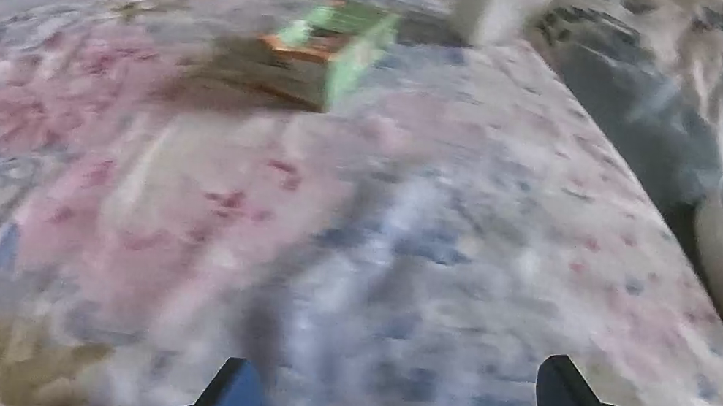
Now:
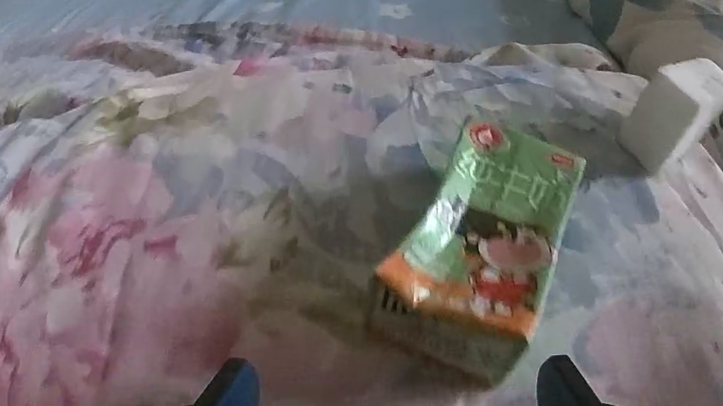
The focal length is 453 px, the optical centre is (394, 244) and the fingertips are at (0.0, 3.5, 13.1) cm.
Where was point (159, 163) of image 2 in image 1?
[149, 26]
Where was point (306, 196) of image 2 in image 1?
[236, 39]
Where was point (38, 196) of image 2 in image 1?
[65, 44]
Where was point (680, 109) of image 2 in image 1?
out of view
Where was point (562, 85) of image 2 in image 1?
[419, 3]
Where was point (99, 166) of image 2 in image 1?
[110, 29]
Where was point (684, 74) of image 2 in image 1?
out of view
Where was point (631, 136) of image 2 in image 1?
[456, 24]
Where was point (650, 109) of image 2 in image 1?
[463, 2]
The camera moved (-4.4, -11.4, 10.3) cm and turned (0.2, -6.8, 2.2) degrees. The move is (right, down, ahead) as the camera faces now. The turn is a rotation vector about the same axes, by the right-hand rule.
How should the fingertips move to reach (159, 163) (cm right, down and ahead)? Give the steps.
Same point in image 1: (149, 26)
Lens distortion: too large to triangulate
Depth by eye ≈ 18.3 cm
Right of the camera ≈ -10.6 cm
Down from the camera ≈ -3.7 cm
From the fingertips = (right, down, depth) − fingertips = (-10.6, -3.7, 18.3) − (0.0, 3.5, 13.1) = (-10.6, -7.2, 5.2) cm
If I closed now, would that point be between the fingertips? no
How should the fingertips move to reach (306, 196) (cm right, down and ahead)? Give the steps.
Same point in image 1: (236, 39)
Lens distortion: too large to triangulate
Depth by eye ≈ 17.5 cm
Right of the camera = (x − centre x) × depth / focal length = (306 − 394) × 17.5 / 453 = -3.4 cm
Down from the camera = (y − centre y) × depth / focal length = (196 − 244) × 17.5 / 453 = -1.9 cm
From the fingertips = (right, down, depth) − fingertips = (-3.4, -1.9, 17.5) − (0.0, 3.5, 13.1) = (-3.4, -5.4, 4.4) cm
If I closed now, would that point be between the fingertips? no
